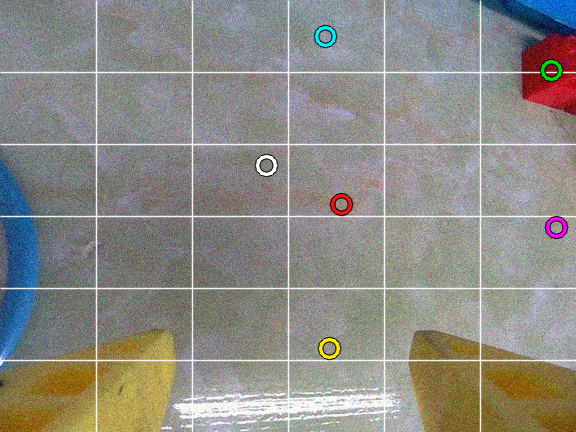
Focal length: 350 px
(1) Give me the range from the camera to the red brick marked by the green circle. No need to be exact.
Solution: 197 mm.
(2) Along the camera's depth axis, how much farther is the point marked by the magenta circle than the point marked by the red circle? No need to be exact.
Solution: 43 mm.
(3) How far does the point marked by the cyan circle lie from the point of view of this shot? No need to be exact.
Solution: 172 mm.
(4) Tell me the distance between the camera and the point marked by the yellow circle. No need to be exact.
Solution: 156 mm.
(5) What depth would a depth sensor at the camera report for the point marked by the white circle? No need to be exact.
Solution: 156 mm.
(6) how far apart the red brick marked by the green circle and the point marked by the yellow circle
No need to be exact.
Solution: 195 mm.
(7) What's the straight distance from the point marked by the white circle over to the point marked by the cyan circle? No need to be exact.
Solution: 73 mm.
